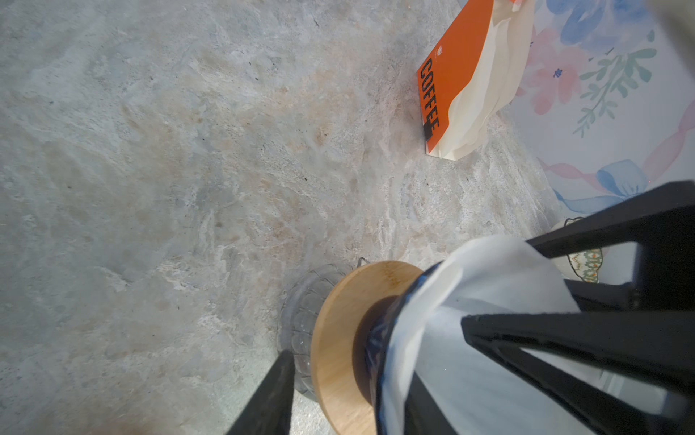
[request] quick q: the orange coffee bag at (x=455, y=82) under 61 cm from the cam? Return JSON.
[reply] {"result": true}
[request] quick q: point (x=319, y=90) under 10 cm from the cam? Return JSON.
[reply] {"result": false}
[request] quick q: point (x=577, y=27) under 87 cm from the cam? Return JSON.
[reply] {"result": true}
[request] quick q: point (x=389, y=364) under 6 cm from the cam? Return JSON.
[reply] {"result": false}
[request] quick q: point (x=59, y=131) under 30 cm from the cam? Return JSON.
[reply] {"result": true}
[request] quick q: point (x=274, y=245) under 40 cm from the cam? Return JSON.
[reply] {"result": true}
